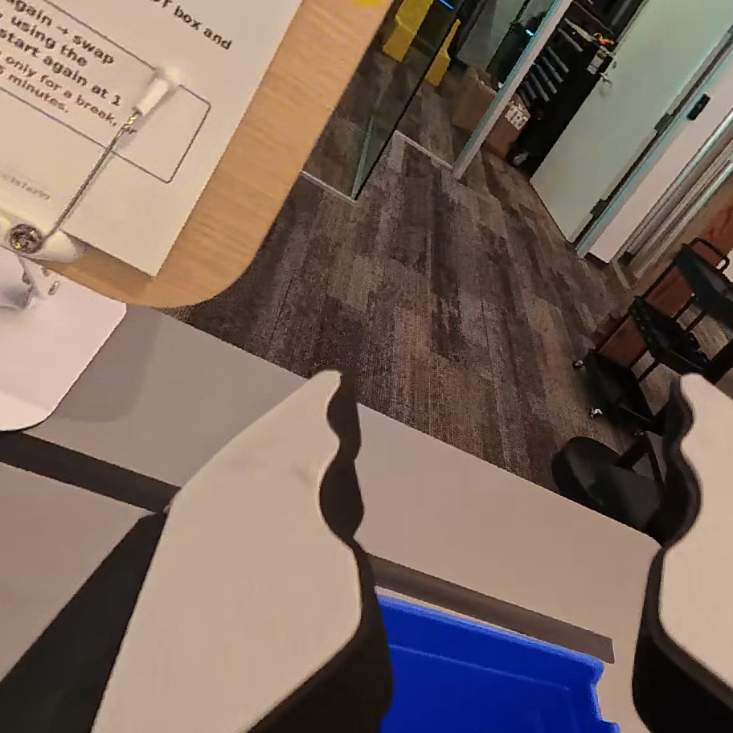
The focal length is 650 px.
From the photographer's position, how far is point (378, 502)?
495 millimetres

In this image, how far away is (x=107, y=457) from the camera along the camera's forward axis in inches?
16.75

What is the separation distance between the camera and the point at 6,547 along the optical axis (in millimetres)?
360

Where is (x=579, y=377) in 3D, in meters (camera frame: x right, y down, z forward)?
(0.947, 0.044, 2.689)

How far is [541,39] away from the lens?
3556 millimetres

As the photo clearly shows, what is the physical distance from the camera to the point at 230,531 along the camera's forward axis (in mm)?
93

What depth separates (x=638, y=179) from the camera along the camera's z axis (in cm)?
377.6

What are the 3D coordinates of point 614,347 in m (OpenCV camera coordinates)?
(1.136, -0.090, 2.751)

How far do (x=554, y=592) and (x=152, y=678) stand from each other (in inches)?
19.60

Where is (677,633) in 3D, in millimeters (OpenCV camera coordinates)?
(35, 30, 65)

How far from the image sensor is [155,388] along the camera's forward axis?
484 mm

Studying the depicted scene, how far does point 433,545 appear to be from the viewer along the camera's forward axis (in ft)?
1.60

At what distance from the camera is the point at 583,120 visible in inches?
177.62
